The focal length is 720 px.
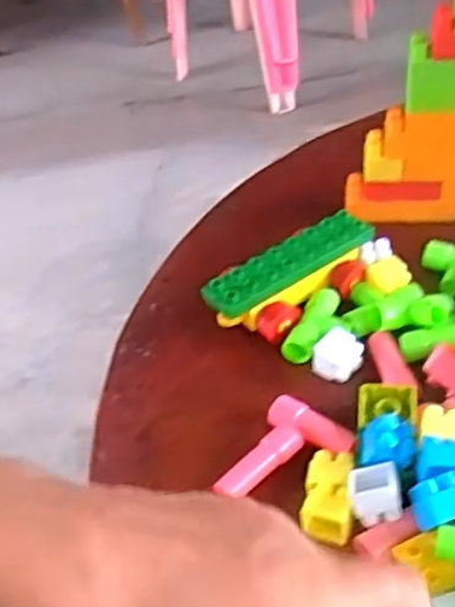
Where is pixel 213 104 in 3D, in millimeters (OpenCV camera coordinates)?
(-27, -482, 1826)

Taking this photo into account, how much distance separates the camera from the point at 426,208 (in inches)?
21.85

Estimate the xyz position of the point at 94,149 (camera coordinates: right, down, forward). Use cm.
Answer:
(-30.5, -36.1, 180.6)

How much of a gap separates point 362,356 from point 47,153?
1473 millimetres

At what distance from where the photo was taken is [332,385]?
0.459 m

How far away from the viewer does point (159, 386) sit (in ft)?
1.565

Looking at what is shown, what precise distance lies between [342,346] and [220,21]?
6.071ft

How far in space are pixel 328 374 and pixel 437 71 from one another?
220 millimetres

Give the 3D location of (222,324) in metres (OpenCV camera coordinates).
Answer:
(-0.002, 0.014, 0.485)

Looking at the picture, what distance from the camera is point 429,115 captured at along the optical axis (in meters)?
0.510

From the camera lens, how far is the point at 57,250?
147.5cm

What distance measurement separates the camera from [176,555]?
19.4 cm

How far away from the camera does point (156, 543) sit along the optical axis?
0.197 m

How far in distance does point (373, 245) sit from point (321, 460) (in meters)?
0.187

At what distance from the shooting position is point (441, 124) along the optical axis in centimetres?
51.3

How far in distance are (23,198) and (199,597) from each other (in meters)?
1.504

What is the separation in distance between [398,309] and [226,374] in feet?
0.397

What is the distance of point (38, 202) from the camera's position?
1.590 meters
